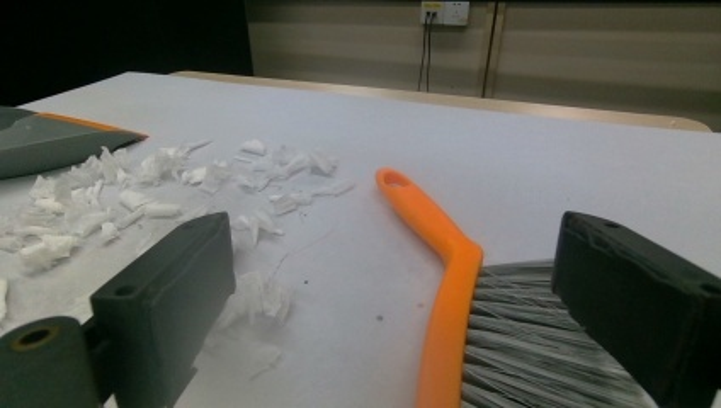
depth from camera for the spot at pixel 463,177
287 mm.
the spot at pixel 398,332 further than 100 mm from cam
Return a boolean.
True
Which sits in front relative to the camera, the spot at pixel 332,169 or the brush at 442,255? (Use n/a if it's out of view.)
The brush at 442,255.
